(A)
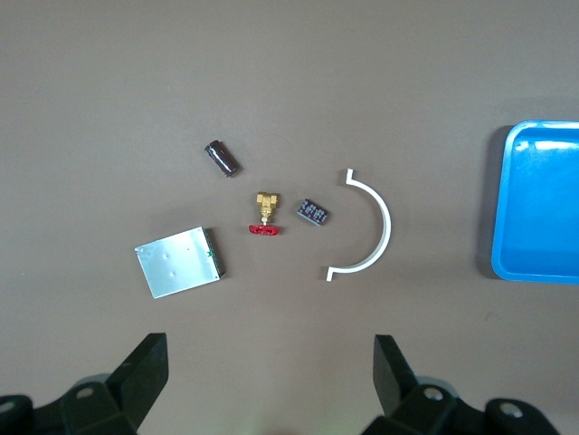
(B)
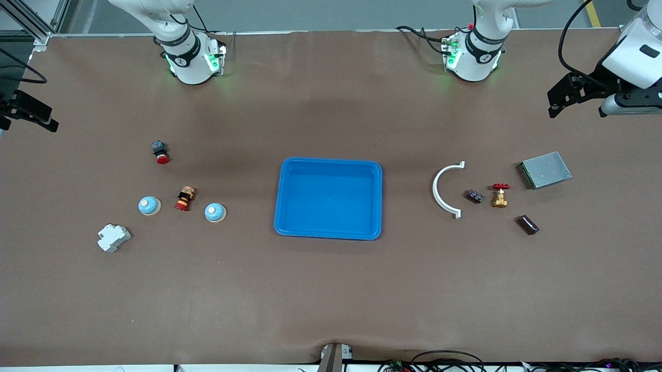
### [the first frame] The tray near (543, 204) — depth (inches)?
23.4

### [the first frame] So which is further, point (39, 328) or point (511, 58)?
point (39, 328)

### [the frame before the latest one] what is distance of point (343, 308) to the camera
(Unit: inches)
25.4

